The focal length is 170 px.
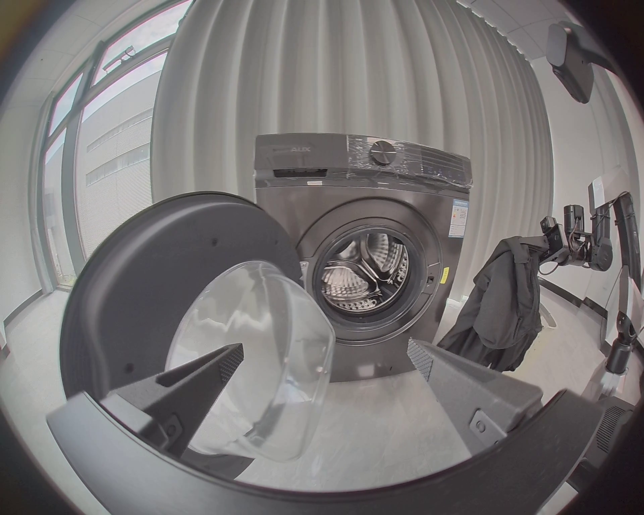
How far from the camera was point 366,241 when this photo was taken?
71.6 cm

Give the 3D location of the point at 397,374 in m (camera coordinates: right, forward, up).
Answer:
(0.326, 0.626, -0.505)

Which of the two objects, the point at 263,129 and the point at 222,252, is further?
the point at 263,129

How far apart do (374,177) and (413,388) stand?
0.78 m

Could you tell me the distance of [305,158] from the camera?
344 millimetres

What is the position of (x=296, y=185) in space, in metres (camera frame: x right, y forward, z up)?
(-0.057, 0.370, 0.160)

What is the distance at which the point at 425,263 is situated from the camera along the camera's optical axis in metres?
0.46

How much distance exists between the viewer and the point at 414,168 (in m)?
0.36

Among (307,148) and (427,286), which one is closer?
(307,148)

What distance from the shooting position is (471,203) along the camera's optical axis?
0.88 meters

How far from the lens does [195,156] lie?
61.2 cm

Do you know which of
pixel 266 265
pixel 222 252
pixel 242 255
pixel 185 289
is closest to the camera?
pixel 185 289

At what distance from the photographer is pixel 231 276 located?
0.18m

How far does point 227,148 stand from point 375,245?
2.577 feet

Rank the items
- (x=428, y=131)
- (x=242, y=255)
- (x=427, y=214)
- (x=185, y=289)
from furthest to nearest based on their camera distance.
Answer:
(x=428, y=131)
(x=427, y=214)
(x=242, y=255)
(x=185, y=289)

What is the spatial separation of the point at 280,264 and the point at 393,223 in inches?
11.80

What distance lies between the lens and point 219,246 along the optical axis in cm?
15.9

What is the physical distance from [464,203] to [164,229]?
0.62 metres

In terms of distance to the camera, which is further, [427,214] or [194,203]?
[427,214]

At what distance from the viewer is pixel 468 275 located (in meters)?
1.00

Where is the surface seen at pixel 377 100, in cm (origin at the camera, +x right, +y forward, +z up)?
(27.7, 65.2, 77.5)

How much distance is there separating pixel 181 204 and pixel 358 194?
1.134 ft

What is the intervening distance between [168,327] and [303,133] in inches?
16.27
